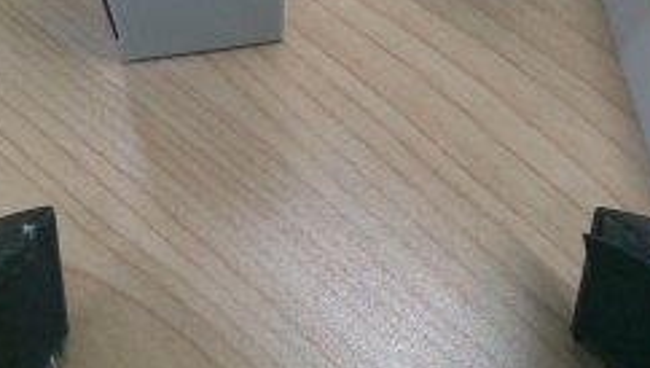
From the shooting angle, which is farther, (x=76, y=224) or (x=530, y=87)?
(x=530, y=87)

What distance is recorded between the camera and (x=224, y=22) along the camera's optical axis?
0.12m

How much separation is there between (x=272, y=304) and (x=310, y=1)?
7.3 centimetres

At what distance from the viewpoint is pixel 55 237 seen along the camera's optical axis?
0.08 meters

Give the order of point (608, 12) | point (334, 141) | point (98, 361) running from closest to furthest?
1. point (98, 361)
2. point (334, 141)
3. point (608, 12)

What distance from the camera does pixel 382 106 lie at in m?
0.12

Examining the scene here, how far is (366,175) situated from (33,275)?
0.06m

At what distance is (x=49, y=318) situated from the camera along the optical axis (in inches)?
3.05

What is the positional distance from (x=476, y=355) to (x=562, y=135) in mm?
51

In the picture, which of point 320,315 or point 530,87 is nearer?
point 320,315

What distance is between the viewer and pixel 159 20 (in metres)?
0.12

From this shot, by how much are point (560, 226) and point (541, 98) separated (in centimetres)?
3.0

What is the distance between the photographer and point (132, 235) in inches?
4.15

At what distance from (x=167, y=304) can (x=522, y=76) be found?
3.47 inches

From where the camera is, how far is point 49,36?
12.7cm

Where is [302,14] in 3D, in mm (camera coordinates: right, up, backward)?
(-6, 39, -135)

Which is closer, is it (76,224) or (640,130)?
(76,224)

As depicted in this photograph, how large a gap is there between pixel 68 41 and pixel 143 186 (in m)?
0.04

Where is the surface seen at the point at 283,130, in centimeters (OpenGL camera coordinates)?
(-0.9, 1.1, -11.9)

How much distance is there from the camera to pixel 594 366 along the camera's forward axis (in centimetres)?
10.1

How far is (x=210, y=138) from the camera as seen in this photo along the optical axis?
117 mm

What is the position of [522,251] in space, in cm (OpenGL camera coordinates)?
(3.6, -1.2, -11.1)

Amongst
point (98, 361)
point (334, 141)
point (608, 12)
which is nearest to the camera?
point (98, 361)
